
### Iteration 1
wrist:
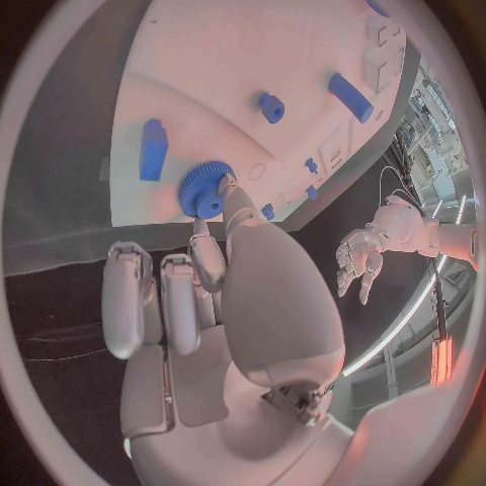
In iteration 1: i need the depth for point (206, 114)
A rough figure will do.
8 centimetres

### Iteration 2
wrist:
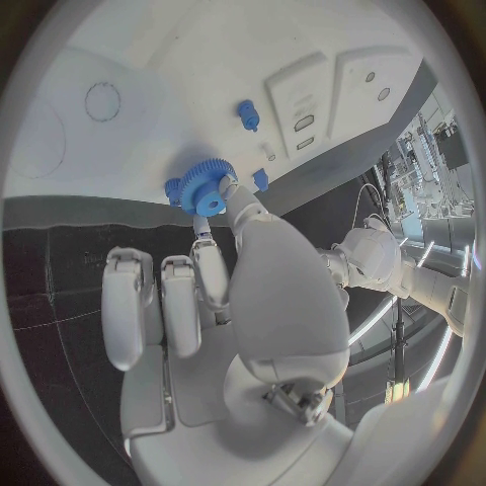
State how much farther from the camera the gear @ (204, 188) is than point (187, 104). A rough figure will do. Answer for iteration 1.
5 centimetres
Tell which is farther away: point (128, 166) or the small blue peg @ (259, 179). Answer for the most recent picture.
The small blue peg @ (259, 179)
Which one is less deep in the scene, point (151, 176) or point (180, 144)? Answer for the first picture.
Point (151, 176)
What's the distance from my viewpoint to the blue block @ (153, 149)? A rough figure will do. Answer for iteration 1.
5 centimetres
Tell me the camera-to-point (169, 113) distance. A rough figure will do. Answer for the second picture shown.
7 centimetres
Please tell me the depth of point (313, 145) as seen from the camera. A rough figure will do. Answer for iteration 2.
16 centimetres
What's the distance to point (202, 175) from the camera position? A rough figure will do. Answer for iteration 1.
11 centimetres
